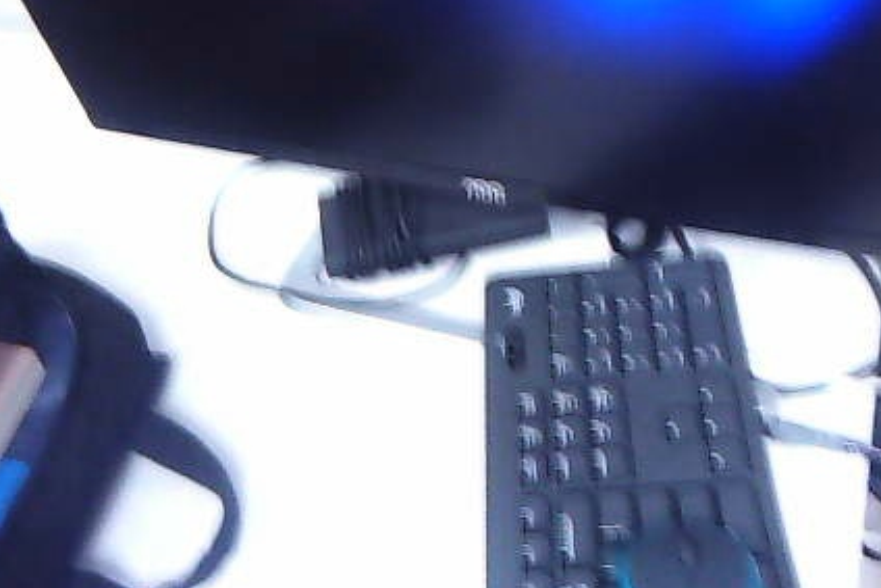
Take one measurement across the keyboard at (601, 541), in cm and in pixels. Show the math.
True span ≈ 13.9 cm
Edges: (488, 554), (777, 522)
Span in pixels = √((777 - 488)² + (554 - 522)²) = 291 px
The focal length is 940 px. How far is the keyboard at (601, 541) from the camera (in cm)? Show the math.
Depth = focal length · true span / span in pixels = 940 · 13.9 / 291 = 44.9 cm
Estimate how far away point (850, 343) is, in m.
0.53
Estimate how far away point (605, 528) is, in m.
0.46
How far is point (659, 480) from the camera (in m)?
0.47
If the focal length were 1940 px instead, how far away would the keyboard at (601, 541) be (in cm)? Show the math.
Depth = focal length · true span / span in pixels = 1940 · 13.9 / 291 = 92.7 cm
